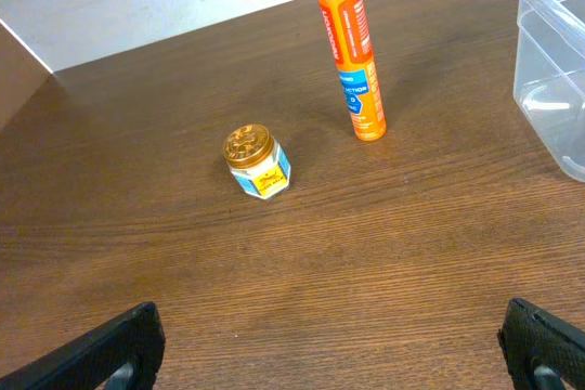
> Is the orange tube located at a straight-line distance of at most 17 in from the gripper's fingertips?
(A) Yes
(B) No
A
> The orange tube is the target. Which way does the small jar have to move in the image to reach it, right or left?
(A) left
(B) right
B
